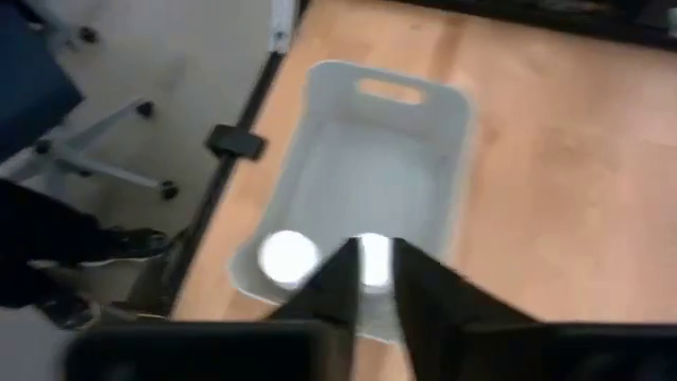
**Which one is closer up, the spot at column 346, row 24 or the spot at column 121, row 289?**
the spot at column 346, row 24

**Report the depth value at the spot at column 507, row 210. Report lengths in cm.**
roughly 32.1 cm

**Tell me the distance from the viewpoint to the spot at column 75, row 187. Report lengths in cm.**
roughly 118.3 cm

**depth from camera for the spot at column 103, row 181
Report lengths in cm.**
roughly 118.8 cm

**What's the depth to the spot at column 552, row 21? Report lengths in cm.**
roughly 38.7 cm

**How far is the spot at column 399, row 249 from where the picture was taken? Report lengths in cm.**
roughly 9.4 cm

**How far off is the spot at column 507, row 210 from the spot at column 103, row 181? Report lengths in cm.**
roughly 131.3 cm

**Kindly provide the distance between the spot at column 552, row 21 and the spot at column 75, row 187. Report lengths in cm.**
roughly 142.0 cm

